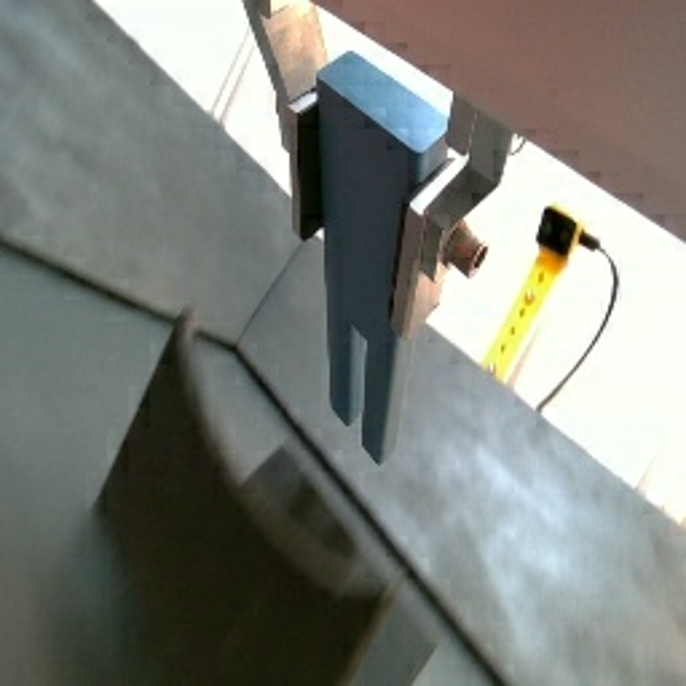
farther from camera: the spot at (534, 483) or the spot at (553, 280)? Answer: The spot at (553, 280)
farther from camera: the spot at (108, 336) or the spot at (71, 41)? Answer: The spot at (71, 41)
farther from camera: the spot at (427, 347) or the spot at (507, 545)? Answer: The spot at (427, 347)
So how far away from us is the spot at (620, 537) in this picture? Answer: 34 cm
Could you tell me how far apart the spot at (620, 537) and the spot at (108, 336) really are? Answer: 42 cm
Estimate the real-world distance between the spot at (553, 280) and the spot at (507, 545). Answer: 27 cm
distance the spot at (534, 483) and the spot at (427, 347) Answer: 16 cm
